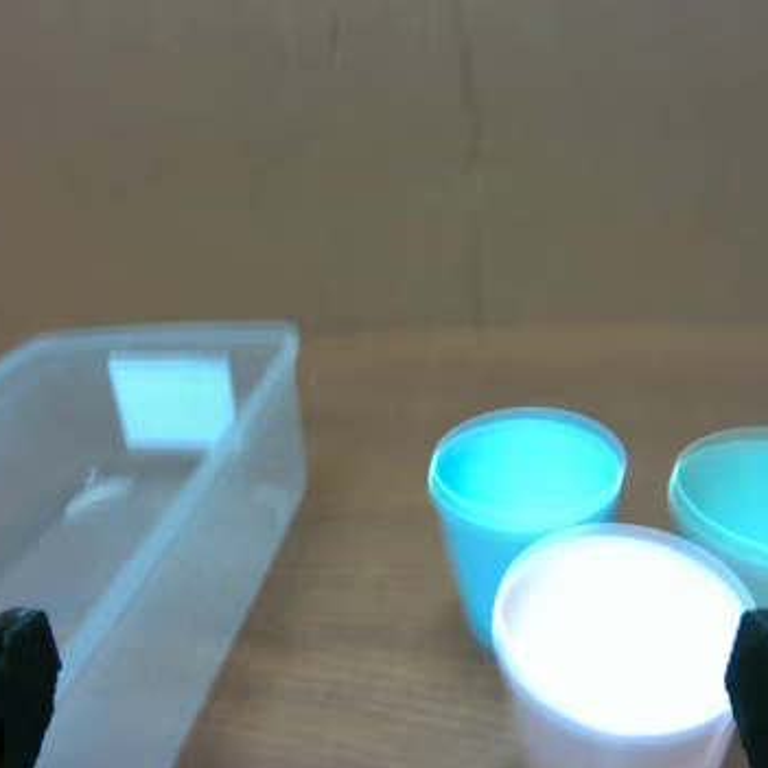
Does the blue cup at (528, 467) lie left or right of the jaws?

Right.

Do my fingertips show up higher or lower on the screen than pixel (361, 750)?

Higher.

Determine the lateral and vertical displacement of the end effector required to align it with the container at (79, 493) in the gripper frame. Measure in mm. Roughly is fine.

Left 202 mm; down 183 mm.

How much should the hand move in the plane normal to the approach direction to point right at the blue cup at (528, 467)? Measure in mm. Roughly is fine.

Right 65 mm; down 95 mm.

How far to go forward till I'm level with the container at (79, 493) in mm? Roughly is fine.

322 mm.

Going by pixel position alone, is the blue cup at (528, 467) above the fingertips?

Yes.

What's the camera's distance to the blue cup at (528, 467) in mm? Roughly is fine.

323 mm.

